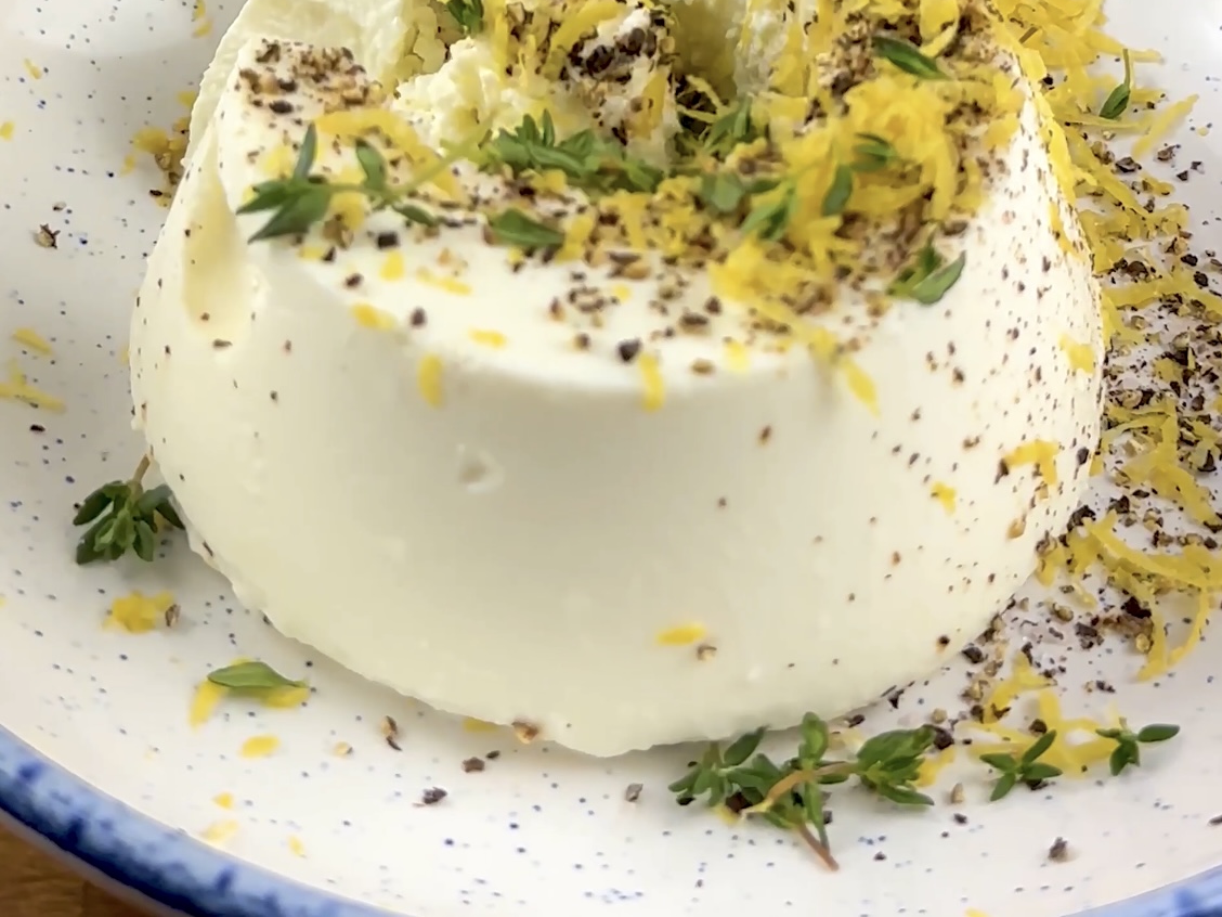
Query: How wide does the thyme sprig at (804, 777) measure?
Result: 1.5 centimetres
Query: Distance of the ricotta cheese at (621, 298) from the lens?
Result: 24.2 centimetres
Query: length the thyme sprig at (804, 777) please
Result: 2.6 centimetres
